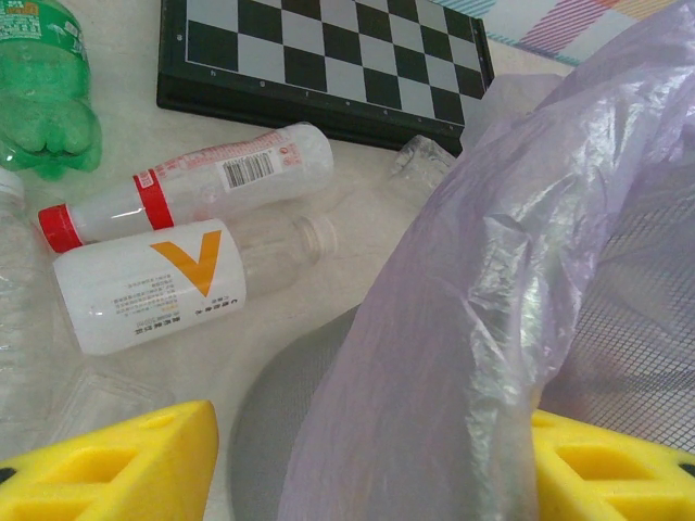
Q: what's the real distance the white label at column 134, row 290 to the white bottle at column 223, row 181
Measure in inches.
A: 4 in.
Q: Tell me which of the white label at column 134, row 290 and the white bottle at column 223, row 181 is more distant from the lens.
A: The white bottle.
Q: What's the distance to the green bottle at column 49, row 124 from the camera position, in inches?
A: 10 in.
